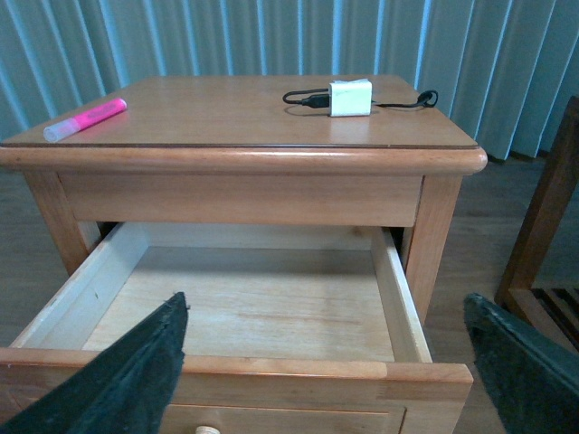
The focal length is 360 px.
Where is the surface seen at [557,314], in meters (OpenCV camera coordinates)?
(0.574, 0.199, 0.765)

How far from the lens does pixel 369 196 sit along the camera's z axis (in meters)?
0.367

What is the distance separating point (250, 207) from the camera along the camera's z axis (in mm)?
380

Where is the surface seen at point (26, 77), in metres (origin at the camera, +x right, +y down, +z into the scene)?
(-0.974, -0.534, 1.318)

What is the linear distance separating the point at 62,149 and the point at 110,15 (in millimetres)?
1148

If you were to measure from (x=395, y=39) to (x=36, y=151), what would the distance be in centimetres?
129.9

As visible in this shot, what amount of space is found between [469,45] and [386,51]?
324 mm

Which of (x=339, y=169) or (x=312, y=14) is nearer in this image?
(x=339, y=169)

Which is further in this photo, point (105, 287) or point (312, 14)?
point (312, 14)

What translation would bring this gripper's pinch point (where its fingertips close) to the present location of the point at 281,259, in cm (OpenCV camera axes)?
(-2.0, 3.0, 40.8)

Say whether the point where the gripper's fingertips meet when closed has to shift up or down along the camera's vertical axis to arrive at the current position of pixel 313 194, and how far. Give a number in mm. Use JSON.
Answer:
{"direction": "up", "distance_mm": 50}

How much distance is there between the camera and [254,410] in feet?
0.843

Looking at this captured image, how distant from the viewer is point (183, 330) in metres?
0.097

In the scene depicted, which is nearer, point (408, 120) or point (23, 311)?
point (408, 120)

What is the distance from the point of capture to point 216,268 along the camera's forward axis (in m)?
0.494

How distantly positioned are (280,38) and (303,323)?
117.9 cm

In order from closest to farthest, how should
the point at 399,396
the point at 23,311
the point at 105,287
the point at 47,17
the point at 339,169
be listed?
the point at 399,396 < the point at 339,169 < the point at 105,287 < the point at 23,311 < the point at 47,17

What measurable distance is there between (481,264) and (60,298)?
3.139 ft

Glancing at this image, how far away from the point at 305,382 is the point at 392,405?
0.064m

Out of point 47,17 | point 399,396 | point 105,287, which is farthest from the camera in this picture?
point 47,17

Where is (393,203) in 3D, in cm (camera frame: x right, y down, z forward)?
(10.7, -1.8, 37.0)

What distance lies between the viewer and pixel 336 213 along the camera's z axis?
37.9 cm

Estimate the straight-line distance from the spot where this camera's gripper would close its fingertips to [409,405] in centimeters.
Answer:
19.1

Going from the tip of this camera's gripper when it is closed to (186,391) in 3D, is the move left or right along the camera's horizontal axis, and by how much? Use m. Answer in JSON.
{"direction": "left", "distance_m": 0.080}

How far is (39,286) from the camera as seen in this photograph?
91.3 cm

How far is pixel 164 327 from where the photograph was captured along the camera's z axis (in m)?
0.082

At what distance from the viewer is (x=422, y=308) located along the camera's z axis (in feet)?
1.473
